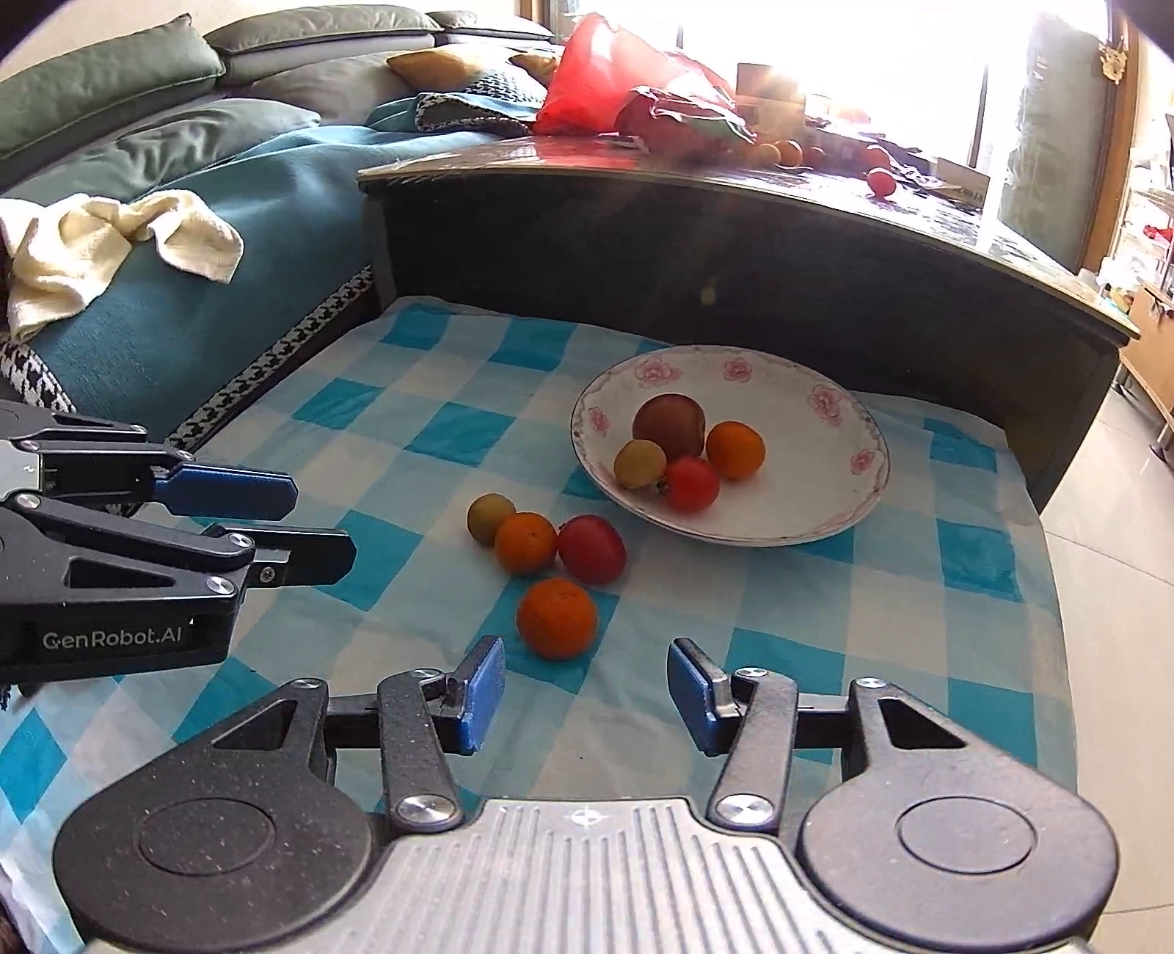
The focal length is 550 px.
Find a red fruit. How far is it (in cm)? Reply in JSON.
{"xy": [591, 549], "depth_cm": 25.0}
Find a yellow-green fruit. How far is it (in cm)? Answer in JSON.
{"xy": [491, 518], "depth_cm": 27.2}
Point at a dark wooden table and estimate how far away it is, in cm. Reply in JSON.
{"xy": [733, 221], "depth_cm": 31.4}
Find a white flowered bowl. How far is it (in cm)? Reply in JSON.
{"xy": [814, 470], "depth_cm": 29.8}
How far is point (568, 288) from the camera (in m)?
0.407
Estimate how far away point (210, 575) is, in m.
0.103
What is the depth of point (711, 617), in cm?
24.4
